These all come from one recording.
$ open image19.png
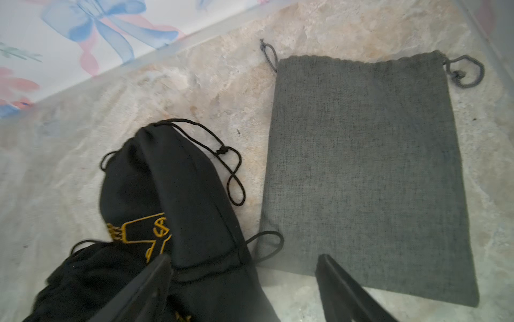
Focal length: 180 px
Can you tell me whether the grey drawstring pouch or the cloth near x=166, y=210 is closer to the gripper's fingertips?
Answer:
the cloth
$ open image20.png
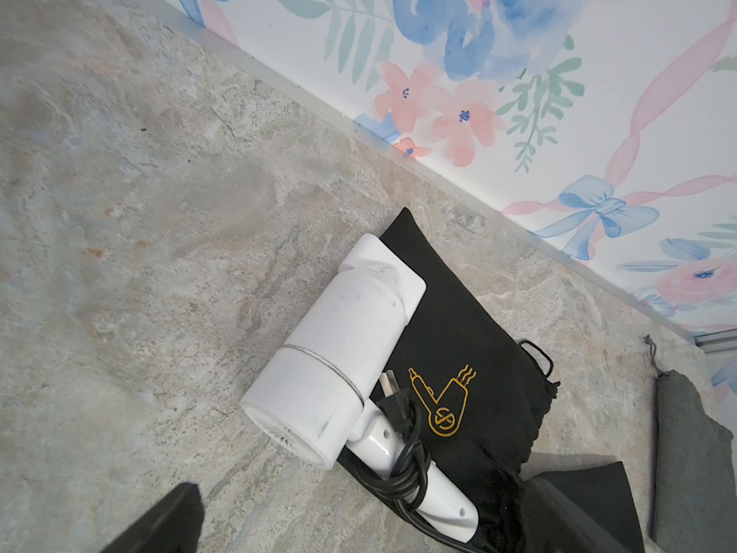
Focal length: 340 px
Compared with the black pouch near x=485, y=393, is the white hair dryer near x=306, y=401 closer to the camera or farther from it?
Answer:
closer
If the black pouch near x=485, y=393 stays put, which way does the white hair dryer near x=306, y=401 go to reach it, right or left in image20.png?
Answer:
right
